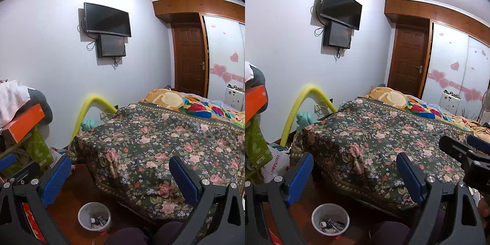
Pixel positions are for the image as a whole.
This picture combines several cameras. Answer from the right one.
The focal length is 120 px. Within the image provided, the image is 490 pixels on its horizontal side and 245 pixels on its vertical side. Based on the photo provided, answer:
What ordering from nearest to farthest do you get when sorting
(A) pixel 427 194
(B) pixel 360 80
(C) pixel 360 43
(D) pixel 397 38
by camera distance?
(A) pixel 427 194
(C) pixel 360 43
(B) pixel 360 80
(D) pixel 397 38

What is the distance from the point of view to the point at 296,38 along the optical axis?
74.7 cm

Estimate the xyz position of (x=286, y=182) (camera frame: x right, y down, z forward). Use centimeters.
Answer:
(-6.3, 4.9, 7.3)

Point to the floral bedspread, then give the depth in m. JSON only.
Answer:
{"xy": [374, 136], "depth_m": 0.626}

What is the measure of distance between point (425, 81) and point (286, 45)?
7.625 feet

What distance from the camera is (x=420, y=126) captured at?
763 millimetres

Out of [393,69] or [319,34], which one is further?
[393,69]

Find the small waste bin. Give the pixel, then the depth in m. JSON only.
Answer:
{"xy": [330, 219], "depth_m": 0.535}

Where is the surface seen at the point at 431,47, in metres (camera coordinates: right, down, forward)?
(1.277, -1.425, 1.812)

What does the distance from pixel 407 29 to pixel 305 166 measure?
134.92 inches

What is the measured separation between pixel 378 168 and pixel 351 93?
5.303ft

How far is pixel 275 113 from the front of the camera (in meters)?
0.863

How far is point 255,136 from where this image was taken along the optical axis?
0.382 meters

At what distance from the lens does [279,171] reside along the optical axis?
695 millimetres

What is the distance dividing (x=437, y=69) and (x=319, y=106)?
2183 mm

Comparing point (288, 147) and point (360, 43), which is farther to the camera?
point (360, 43)

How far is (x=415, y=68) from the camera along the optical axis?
8.719 ft

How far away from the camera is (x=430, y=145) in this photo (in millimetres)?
627

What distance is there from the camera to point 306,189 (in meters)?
0.712
